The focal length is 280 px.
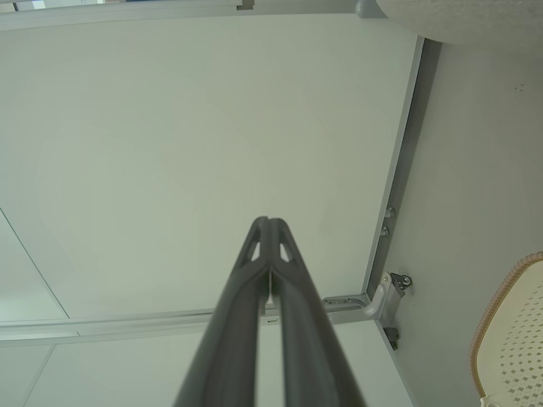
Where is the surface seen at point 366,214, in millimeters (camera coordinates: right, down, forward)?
(312, 38, 931)

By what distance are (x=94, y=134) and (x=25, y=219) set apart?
39.2 cm

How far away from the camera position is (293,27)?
0.634 metres

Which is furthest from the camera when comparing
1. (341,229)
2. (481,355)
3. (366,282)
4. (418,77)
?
(366,282)

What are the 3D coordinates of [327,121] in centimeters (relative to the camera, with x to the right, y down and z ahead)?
(14.8, -22.0, 75.6)

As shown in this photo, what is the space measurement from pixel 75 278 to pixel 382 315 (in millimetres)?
1123

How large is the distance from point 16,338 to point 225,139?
3.373 ft

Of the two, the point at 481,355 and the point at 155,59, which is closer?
the point at 481,355

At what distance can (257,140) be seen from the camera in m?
0.763

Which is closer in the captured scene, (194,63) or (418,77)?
(194,63)

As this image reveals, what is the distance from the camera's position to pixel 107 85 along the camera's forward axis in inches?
25.67

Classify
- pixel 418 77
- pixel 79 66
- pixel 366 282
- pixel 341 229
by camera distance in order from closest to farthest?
pixel 79 66 → pixel 418 77 → pixel 341 229 → pixel 366 282

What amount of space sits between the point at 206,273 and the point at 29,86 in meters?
0.748

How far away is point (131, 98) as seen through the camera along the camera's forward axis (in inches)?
26.51

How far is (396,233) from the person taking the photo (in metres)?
0.990

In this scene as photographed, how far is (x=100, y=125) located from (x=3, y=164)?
0.315 m

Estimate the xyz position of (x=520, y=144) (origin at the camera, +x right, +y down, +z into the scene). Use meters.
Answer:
(0.469, -0.112, 0.528)

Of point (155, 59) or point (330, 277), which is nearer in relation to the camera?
point (155, 59)

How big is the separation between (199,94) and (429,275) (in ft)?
2.683

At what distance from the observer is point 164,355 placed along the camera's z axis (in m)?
0.881

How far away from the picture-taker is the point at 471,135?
2.110 ft

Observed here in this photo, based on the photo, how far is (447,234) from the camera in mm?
740

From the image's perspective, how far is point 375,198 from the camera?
90.3 centimetres
